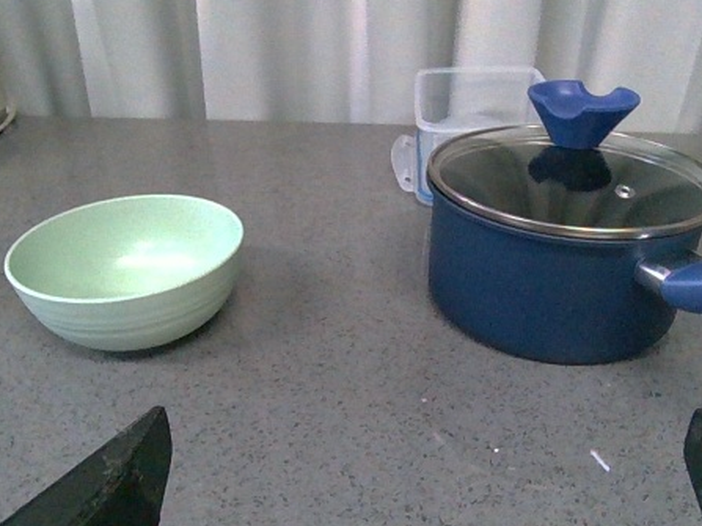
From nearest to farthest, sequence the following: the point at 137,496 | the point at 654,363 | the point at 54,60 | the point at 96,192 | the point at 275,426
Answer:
the point at 137,496, the point at 275,426, the point at 654,363, the point at 96,192, the point at 54,60

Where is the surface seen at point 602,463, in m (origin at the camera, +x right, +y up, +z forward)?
(0.121, -0.097, 0.294)

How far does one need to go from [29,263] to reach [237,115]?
44.9cm

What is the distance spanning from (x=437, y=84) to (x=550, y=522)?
56.5 centimetres

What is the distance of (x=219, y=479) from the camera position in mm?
288

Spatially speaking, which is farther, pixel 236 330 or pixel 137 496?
pixel 236 330

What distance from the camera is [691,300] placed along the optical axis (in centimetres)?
29.4

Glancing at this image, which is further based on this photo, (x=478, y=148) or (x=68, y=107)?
(x=68, y=107)

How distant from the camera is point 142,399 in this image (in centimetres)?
33.8

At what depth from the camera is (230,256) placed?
1.172ft

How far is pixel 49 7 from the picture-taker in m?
0.754

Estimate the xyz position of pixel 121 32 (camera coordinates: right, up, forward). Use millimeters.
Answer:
(-267, 269, 739)

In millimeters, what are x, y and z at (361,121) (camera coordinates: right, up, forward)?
(14, 173, 772)

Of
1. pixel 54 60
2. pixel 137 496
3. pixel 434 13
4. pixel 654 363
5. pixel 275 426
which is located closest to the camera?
pixel 137 496

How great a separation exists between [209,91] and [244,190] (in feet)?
0.774

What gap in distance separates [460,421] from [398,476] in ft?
0.166

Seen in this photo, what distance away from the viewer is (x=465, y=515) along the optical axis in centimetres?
26.8

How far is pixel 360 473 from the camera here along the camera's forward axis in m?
0.290

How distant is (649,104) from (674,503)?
1.928 feet

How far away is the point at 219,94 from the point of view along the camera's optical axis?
76.9 centimetres

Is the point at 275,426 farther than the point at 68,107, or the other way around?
the point at 68,107

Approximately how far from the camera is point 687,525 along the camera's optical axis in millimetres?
262

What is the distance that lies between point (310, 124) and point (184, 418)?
1.642 feet
